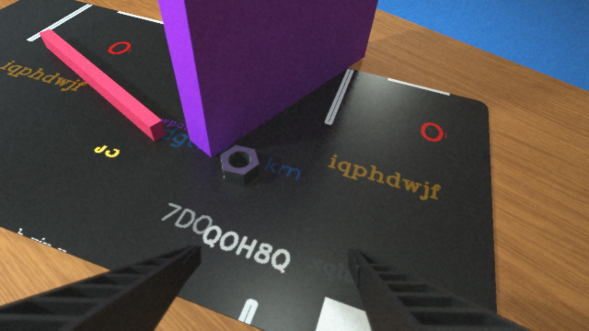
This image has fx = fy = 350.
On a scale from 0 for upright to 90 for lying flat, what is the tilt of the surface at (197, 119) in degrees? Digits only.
0
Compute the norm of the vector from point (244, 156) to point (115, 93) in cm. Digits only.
13
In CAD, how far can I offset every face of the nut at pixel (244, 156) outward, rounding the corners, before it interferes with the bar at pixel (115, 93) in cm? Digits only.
6
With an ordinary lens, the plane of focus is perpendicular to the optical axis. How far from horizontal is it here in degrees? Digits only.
41
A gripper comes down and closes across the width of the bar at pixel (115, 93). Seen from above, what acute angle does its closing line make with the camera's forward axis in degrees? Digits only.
42
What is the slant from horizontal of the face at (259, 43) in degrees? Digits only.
90
